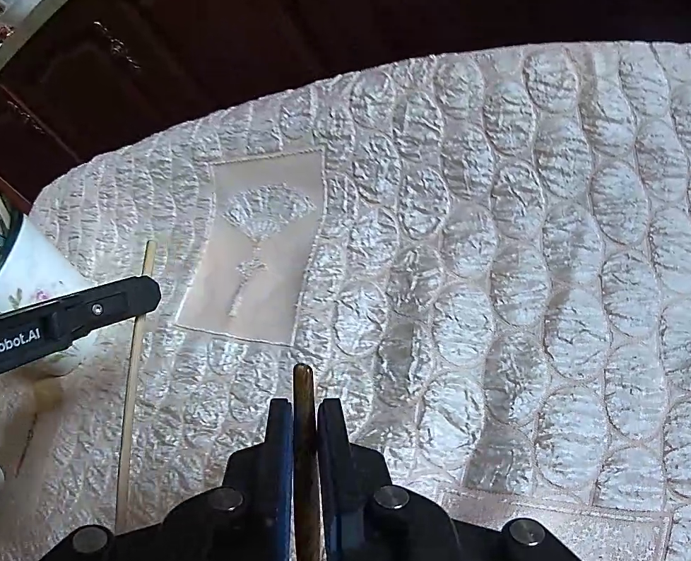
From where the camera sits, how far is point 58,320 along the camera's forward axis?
0.439 ft

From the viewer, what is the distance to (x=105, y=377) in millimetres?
292

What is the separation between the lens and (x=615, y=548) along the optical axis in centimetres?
12.3

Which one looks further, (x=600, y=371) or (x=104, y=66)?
(x=104, y=66)

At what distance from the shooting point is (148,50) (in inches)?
28.83

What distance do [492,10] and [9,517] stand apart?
0.912 m

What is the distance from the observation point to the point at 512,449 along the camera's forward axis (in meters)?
0.166

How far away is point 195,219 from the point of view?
0.332 m

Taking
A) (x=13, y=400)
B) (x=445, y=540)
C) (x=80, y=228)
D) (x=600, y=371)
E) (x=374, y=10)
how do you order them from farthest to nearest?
(x=374, y=10), (x=80, y=228), (x=13, y=400), (x=600, y=371), (x=445, y=540)

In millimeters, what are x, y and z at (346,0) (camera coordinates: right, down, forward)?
(15, -472, 626)

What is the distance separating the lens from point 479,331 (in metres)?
0.203

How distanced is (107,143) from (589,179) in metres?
1.108

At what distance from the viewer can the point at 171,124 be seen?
2.989ft

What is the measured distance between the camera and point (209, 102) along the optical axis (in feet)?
2.787

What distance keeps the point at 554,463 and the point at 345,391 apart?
0.108 metres

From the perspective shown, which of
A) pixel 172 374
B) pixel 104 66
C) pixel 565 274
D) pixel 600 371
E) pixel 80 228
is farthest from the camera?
pixel 104 66

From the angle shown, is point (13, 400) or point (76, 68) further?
point (76, 68)

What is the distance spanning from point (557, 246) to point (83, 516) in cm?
33.7

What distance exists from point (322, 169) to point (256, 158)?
0.189ft

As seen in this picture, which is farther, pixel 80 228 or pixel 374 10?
pixel 374 10

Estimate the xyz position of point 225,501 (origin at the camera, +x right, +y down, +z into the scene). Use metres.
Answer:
(-0.023, 0.043, 0.076)

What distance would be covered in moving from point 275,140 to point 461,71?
137mm

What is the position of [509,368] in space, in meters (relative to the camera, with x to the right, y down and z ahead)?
(0.076, 0.039, 0.188)
